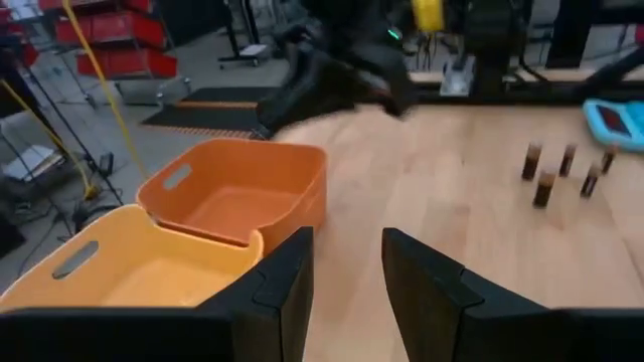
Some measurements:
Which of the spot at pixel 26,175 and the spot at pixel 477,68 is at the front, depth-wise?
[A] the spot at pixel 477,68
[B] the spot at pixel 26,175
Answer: A
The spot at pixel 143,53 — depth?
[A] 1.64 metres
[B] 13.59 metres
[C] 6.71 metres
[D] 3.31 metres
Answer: D
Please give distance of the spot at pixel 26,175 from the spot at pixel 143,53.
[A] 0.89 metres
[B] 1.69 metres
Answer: B
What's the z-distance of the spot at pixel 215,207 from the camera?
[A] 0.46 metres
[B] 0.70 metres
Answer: A
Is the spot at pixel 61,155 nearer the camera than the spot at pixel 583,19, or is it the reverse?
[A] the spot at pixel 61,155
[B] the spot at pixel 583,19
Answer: B
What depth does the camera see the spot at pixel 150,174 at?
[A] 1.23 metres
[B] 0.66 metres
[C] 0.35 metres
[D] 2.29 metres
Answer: D
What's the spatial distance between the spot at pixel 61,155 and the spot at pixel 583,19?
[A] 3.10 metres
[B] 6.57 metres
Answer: A
